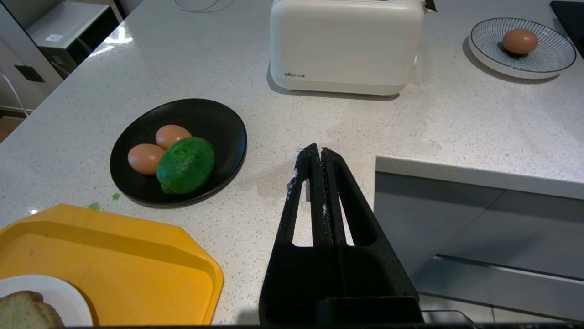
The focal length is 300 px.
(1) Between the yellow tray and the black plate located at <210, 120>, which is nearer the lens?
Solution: The yellow tray.
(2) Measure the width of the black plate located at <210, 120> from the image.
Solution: Roughly 206 mm.
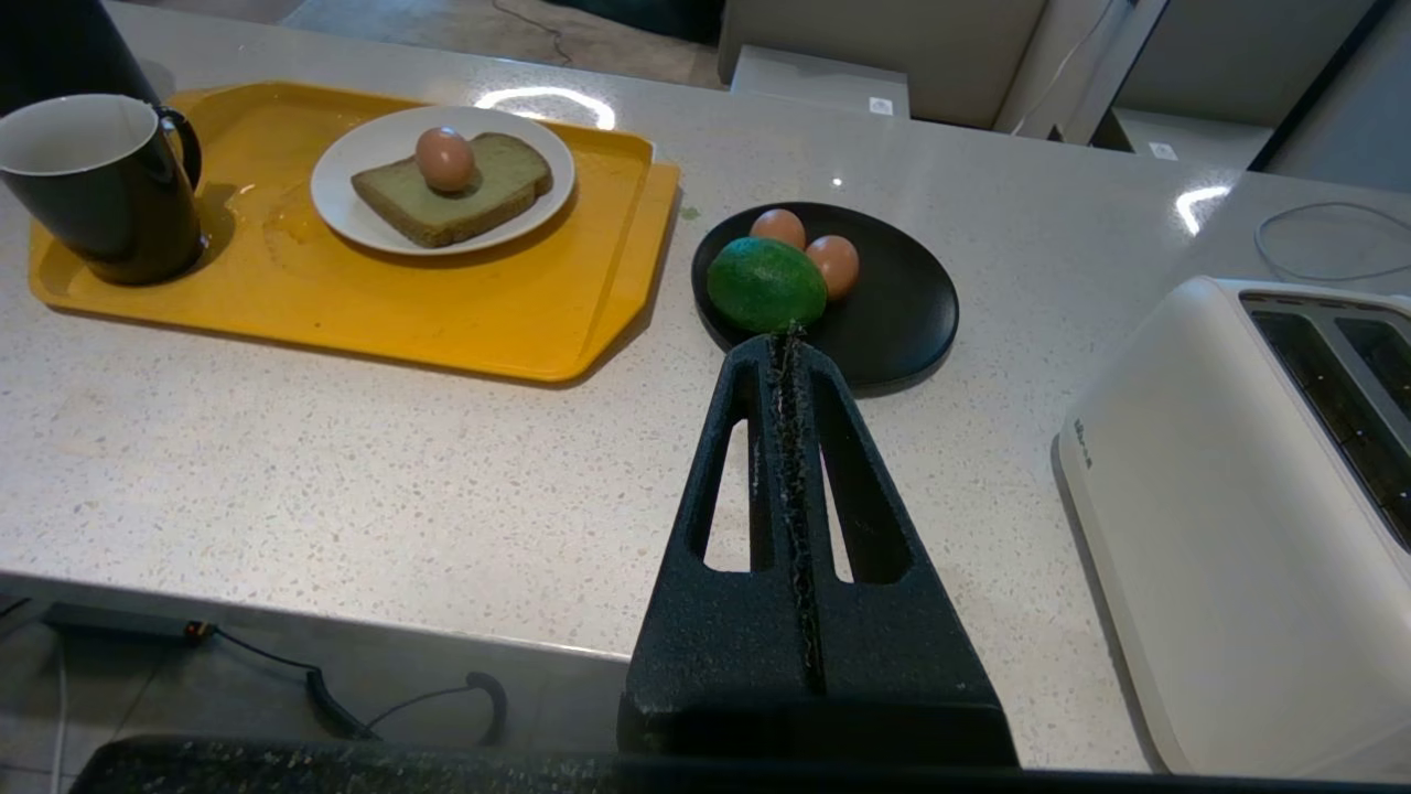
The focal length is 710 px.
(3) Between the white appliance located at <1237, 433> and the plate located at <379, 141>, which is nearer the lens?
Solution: The white appliance.
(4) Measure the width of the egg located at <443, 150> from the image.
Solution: Roughly 42 mm.
